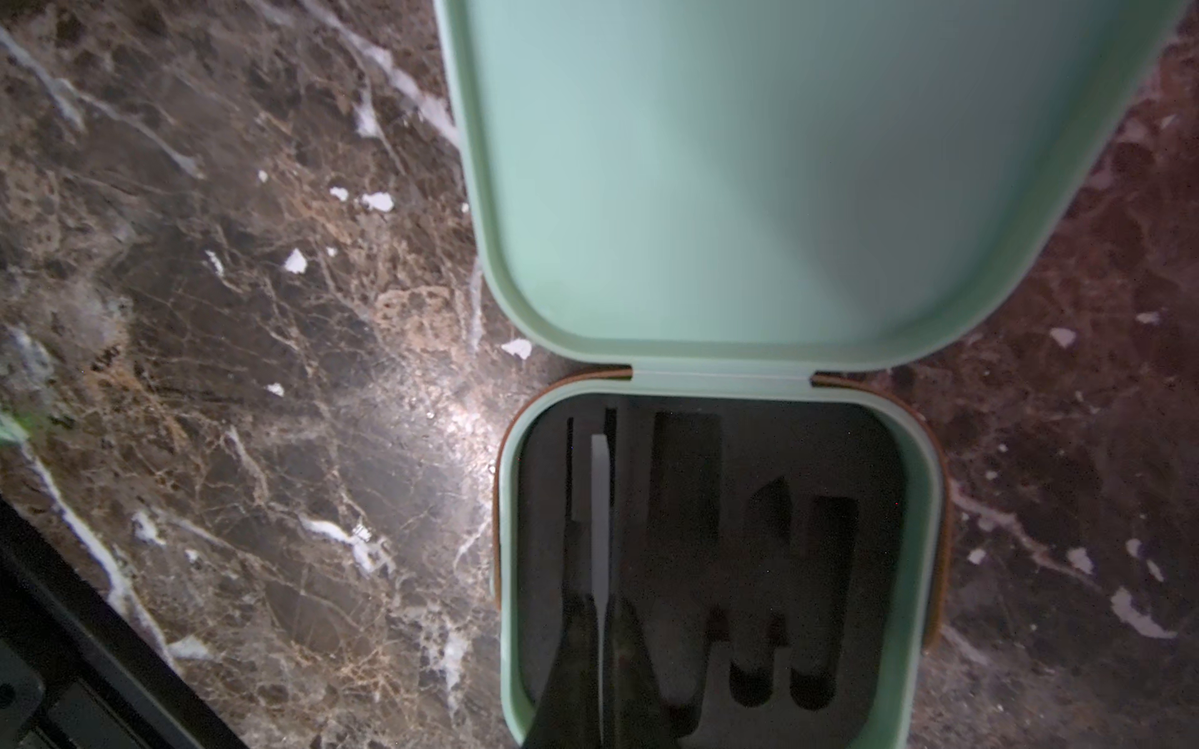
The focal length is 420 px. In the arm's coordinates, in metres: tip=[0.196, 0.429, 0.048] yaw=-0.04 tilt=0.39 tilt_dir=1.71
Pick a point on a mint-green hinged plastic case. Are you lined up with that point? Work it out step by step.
Mint-green hinged plastic case: at (664, 258)
Going straight down, the gripper lands at: (603, 563)
Offset right in the image ≈ 0.016 m
Offset up in the image ≈ 0.080 m
Image right, in the arm's axes = (cos(yaw), sin(yaw)) = (cos(-0.04), sin(-0.04)) = (0.999, -0.040)
Image up, in the arm's axes = (-sin(yaw), cos(yaw)) = (0.040, 0.999)
Move = offset right × image right + offset up × image up = 0.016 × (0.999, -0.040) + 0.080 × (0.040, 0.999) = (0.019, 0.079) m
Target = tip + move = (0.196, 0.429) + (0.019, 0.079) = (0.215, 0.508) m
Length of the move = √(0.019² + 0.079²) = 0.081 m
Lined up (within 0.02 m)? 0.081 ≥ 0.02, so no
